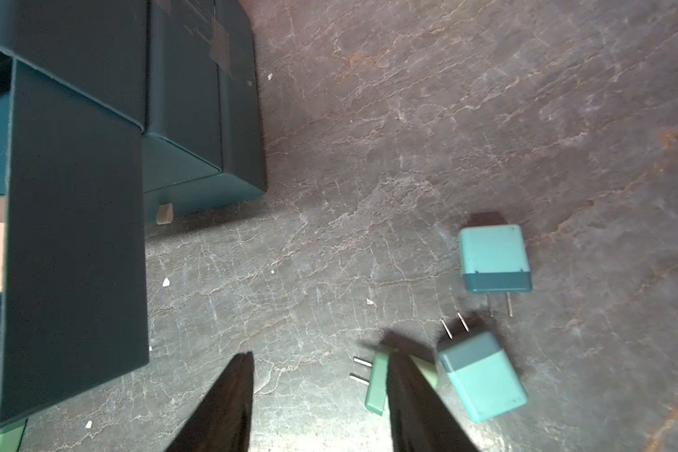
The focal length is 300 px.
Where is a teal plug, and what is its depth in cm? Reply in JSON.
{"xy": [475, 360], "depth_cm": 20.8}
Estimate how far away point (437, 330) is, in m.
0.243
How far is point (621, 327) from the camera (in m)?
0.210
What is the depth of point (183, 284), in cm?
32.0
